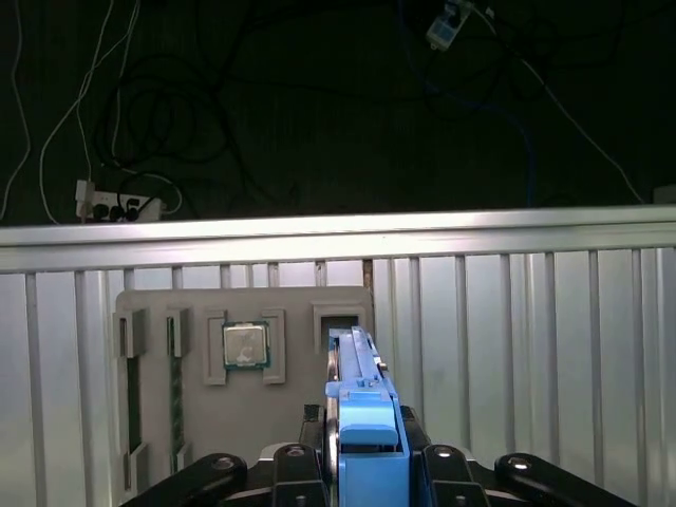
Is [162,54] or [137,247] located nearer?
[137,247]

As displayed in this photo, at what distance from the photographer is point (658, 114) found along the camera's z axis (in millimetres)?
1236

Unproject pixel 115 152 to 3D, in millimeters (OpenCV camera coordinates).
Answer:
(-616, -295, 1148)

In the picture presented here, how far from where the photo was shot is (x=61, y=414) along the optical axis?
340 mm

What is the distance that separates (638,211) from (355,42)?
3.314 ft

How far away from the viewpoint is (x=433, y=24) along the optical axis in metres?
1.173

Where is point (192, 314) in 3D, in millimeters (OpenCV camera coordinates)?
(-117, 44, 334)

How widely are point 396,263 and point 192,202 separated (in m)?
0.935

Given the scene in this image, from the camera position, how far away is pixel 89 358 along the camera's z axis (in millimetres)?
341

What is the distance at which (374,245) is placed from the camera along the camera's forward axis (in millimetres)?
354

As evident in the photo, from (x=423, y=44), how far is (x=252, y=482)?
51.00 inches

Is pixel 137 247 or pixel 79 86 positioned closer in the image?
pixel 137 247

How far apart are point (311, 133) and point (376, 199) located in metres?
0.259

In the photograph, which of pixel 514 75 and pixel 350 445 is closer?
pixel 350 445

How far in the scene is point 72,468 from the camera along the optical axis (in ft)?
1.120

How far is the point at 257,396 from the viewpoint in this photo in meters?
0.339

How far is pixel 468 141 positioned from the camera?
1.201 metres
